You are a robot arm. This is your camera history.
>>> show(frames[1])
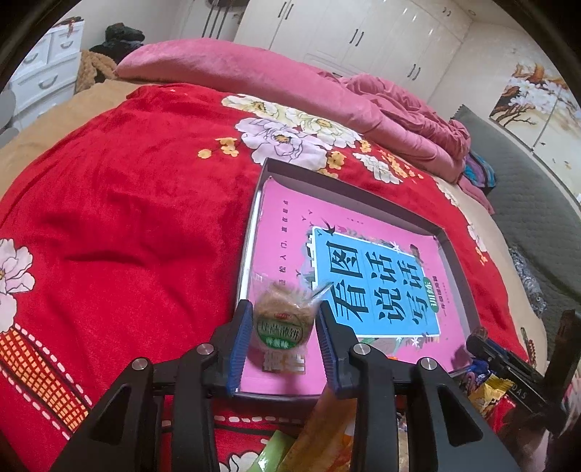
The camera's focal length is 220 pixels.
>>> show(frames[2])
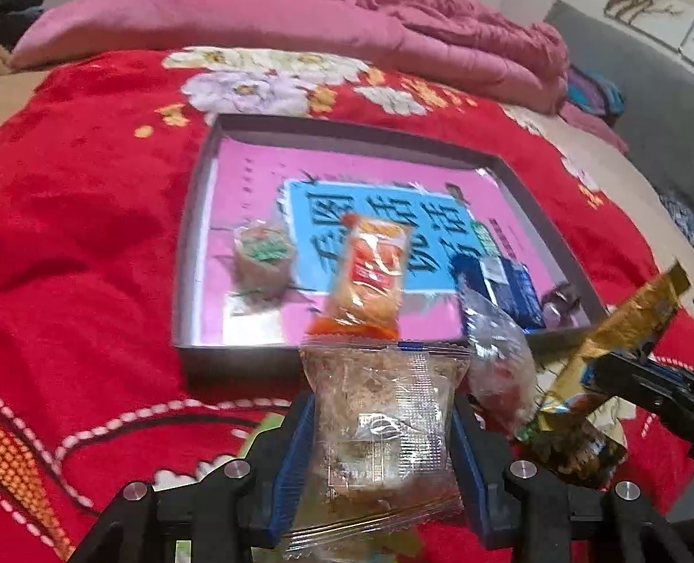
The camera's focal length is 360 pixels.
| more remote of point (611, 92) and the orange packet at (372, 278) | Point (611, 92). |
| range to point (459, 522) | 5.5 inches. |
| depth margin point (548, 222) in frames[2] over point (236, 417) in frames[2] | 5.9 inches. |
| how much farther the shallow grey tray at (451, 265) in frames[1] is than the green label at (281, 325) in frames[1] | 6.5 inches. |
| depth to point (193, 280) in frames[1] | 6.1 inches. |
